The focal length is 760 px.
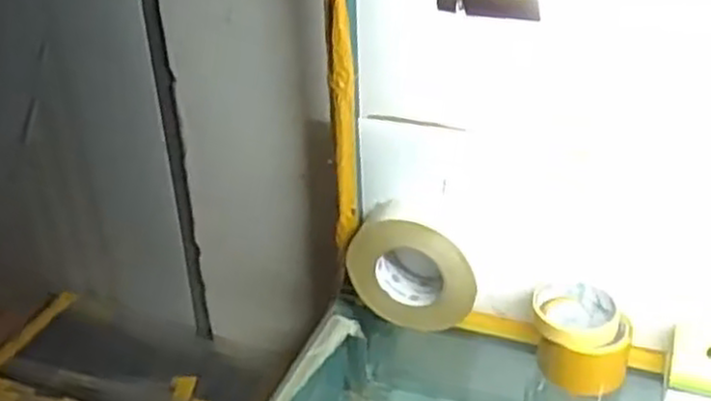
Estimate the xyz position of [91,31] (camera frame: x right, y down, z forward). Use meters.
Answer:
(-0.376, -0.240, 1.082)

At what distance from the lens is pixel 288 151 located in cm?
93.3

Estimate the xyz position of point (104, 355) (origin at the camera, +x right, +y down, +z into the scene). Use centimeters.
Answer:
(-40.7, 25.0, 125.1)

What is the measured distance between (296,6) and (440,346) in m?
0.47

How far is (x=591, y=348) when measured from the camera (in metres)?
0.75

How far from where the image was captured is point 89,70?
1111mm

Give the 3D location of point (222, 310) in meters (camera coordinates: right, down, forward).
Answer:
(-0.195, 0.161, 1.125)

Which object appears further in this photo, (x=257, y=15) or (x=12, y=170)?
(x=12, y=170)

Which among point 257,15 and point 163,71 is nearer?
point 257,15

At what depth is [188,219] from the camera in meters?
1.09

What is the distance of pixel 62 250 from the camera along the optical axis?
4.055 ft

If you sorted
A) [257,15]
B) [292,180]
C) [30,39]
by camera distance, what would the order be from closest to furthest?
[257,15], [292,180], [30,39]

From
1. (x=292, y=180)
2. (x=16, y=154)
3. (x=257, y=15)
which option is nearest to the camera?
(x=257, y=15)

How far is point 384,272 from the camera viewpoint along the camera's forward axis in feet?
2.88

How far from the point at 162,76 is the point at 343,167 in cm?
30.8

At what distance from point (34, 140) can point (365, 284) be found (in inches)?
24.12

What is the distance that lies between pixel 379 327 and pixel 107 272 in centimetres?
52.5

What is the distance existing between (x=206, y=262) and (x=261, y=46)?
0.38m

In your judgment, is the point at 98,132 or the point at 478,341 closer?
the point at 478,341

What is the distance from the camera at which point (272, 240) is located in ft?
3.36

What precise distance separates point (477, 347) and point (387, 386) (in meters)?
0.16

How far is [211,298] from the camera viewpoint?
3.682 ft

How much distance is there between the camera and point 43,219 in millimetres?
1226
